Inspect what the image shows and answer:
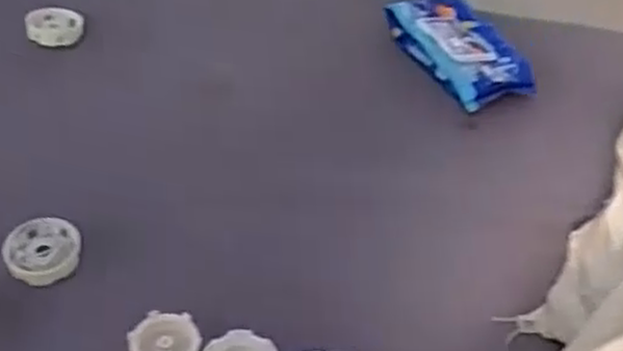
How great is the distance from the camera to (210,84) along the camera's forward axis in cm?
91.3

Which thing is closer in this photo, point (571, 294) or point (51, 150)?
point (571, 294)

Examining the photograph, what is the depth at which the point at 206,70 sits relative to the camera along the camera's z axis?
919mm

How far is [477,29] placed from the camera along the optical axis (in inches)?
36.45

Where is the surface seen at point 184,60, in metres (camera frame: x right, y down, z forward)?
(-0.149, -0.134, 0.913)

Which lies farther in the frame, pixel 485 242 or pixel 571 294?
pixel 485 242

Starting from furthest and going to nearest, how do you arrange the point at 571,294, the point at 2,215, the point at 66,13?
the point at 2,215 > the point at 66,13 > the point at 571,294

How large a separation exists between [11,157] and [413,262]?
0.520 metres

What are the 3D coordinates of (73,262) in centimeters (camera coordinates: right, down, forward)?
(-20.6, 7.6, 66.9)

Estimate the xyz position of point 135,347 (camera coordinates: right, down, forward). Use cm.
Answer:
(-13.7, 13.4, 60.6)

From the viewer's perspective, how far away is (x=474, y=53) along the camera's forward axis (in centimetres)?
88.7

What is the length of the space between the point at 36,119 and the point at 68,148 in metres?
0.054

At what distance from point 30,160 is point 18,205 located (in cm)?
6.4

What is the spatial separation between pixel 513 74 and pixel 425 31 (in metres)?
0.108

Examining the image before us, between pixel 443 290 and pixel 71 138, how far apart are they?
0.483 m

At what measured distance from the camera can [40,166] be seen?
960mm

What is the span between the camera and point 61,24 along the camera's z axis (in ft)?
2.903

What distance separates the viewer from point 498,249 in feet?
2.463

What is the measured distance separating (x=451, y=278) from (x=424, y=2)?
35.5cm

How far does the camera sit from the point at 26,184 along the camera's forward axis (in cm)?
96.9

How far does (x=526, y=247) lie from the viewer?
0.742m

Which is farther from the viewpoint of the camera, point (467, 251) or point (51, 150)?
point (51, 150)

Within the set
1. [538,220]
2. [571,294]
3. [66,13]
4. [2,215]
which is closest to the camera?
[571,294]
